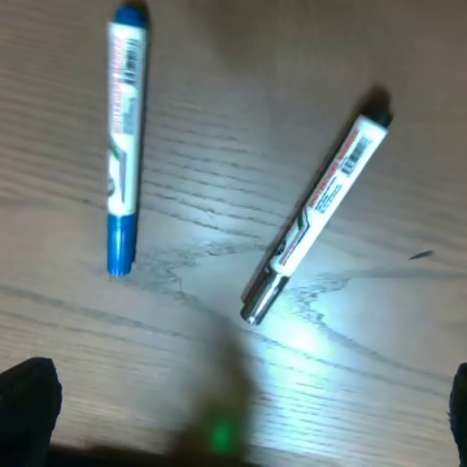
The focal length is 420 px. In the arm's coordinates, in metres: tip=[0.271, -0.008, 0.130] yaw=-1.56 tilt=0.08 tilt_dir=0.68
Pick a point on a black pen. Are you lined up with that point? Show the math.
Black pen: pixel (315, 206)
Spot straight below the gripper: (263, 192)
Error right in the image ≈ 0.028 m
Error up in the image ≈ -0.002 m
Image right, in the arm's axes = (cos(yaw), sin(yaw)) = (cos(-1.56), sin(-1.56)) = (0.011, -1.000)
Image up, in the arm's axes = (-sin(yaw), cos(yaw)) = (1.000, 0.011)
Move = error right × image right + error up × image up = 0.028 × (0.011, -1.000) + (-0.002) × (1.000, 0.011) = (-0.002, -0.028) m
Target = tip + move = (0.271, -0.008) + (-0.002, -0.028) = (0.269, -0.036) m
Distance to move = √((-0.002)² + (-0.028)²) = 0.028 m
Lined up (within 0.02 m)? 0.028 ≥ 0.02, so no
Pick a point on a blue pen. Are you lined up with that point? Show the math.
Blue pen: pixel (125, 143)
Spot straight below the gripper: (263, 192)
Error right in the image ≈ -0.069 m
Error up in the image ≈ 0.028 m
Image right, in the arm's axes = (cos(yaw), sin(yaw)) = (cos(-1.56), sin(-1.56)) = (0.011, -1.000)
Image up, in the arm's axes = (-sin(yaw), cos(yaw)) = (1.000, 0.011)
Move = error right × image right + error up × image up = -0.069 × (0.011, -1.000) + 0.028 × (1.000, 0.011) = (0.027, 0.069) m
Target = tip + move = (0.271, -0.008) + (0.027, 0.069) = (0.298, 0.061) m
Distance to move = √(0.027² + 0.069²) = 0.074 m
Lined up (within 0.02 m)? 0.074 ≥ 0.02, so no
